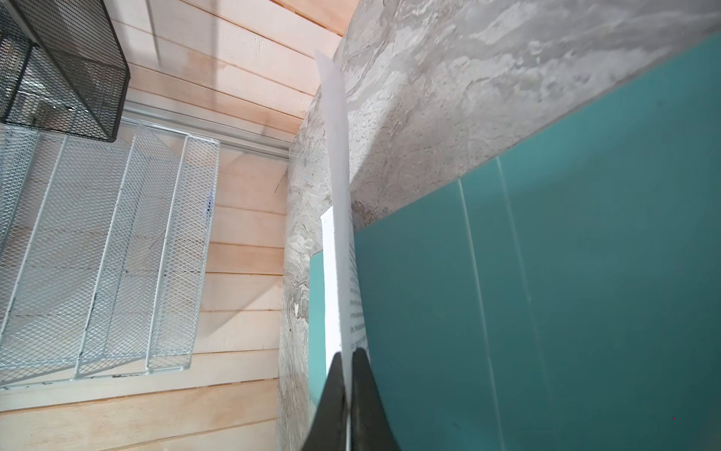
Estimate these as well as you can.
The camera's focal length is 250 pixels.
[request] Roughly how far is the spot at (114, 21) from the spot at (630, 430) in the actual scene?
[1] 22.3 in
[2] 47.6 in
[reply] [1]
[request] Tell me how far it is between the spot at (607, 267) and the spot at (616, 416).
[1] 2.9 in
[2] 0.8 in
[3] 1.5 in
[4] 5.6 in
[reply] [3]
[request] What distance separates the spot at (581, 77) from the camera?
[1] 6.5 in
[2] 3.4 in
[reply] [2]
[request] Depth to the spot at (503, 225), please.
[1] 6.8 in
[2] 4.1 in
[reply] [2]
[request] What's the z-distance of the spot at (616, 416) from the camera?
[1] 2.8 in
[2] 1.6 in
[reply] [1]
